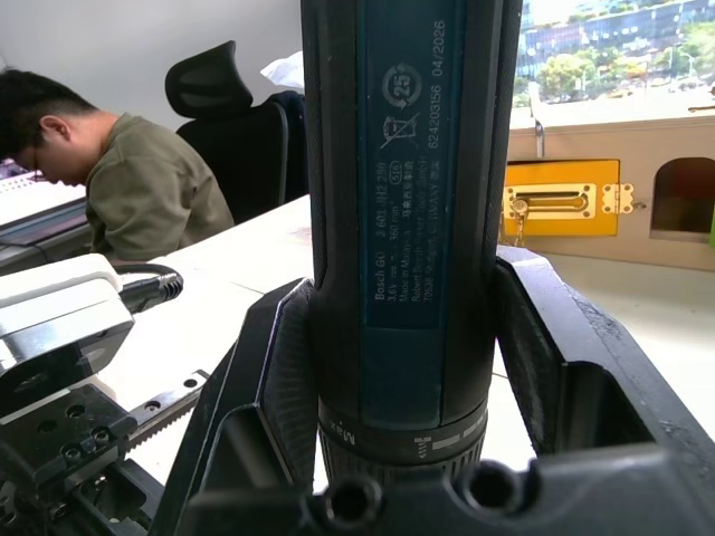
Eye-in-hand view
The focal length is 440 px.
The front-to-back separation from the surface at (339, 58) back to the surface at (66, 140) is 907 mm.
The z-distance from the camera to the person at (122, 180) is 908 mm.
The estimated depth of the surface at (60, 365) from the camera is 130 mm.
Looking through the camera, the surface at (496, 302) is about 81 mm away.
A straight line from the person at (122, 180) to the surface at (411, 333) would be 988 mm long.
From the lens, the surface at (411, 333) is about 76 mm away.
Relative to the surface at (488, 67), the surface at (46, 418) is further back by 83 mm.
